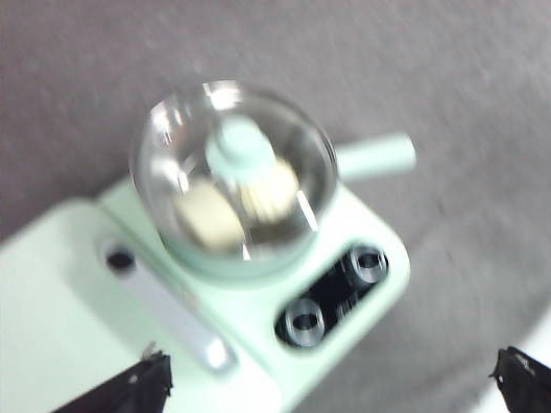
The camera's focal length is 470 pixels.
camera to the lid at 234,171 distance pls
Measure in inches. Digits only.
13.7
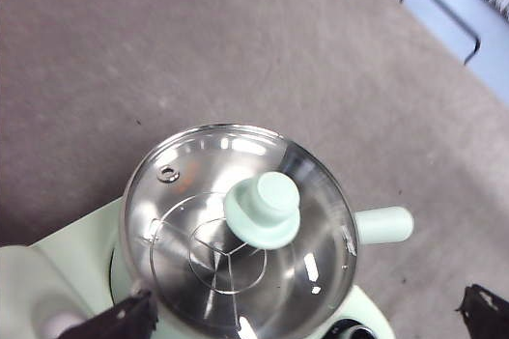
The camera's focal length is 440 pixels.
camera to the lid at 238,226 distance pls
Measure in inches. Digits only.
10.1
